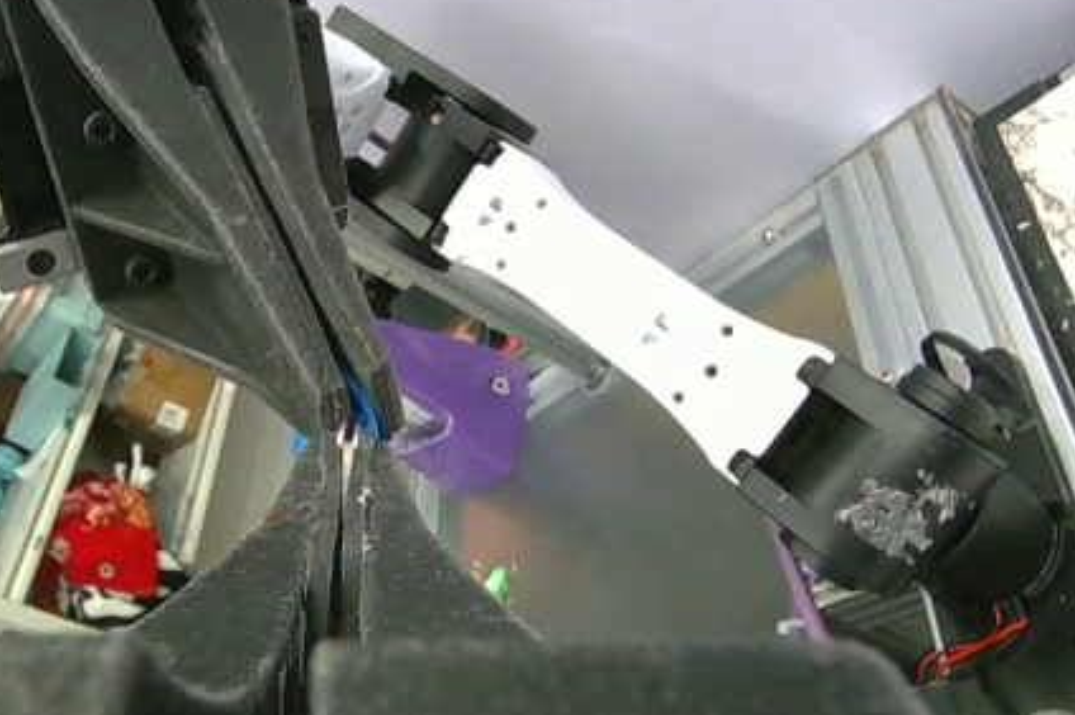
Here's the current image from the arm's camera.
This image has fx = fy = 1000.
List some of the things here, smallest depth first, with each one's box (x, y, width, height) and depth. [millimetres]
1. purple plastic bin: [378, 322, 149, 172], 818 mm
2. red cloth bag: [33, 474, 127, 140], 1957 mm

